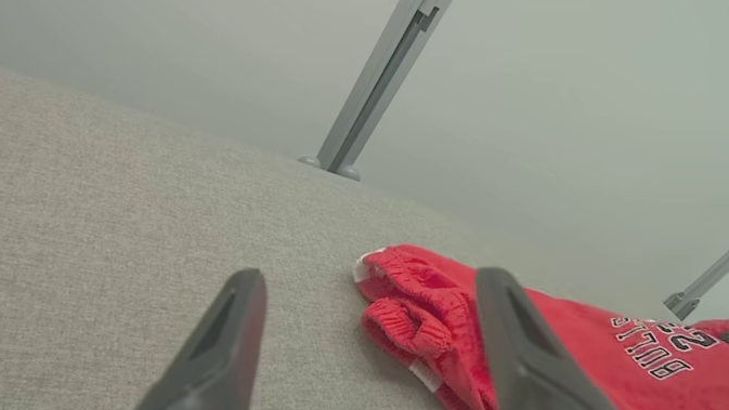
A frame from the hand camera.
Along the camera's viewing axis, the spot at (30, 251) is 0.237 m out.
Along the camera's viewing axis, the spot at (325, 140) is 0.787 m out.
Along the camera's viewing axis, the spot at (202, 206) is 0.329 m out.
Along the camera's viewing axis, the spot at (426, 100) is 0.798 m out.
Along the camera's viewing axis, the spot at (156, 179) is 0.331 m out.
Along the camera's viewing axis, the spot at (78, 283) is 0.234 m out.
